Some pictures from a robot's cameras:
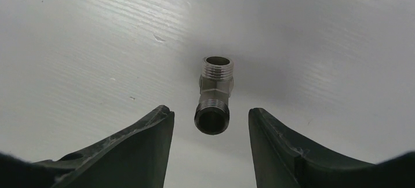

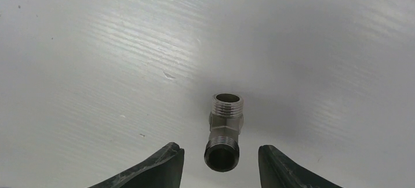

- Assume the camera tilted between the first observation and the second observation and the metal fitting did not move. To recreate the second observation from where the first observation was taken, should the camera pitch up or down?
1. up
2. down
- 1
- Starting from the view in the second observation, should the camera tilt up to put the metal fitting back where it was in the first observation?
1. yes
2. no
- 2
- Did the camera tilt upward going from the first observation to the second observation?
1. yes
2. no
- 1
